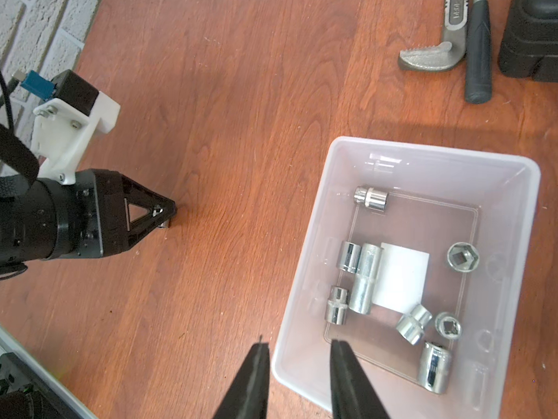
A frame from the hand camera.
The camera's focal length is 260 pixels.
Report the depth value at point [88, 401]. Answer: 32.3 centimeters.
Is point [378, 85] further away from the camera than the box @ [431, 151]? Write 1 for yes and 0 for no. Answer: 1
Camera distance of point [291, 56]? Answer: 30.1 centimeters.
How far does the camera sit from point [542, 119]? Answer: 17.8 centimeters.
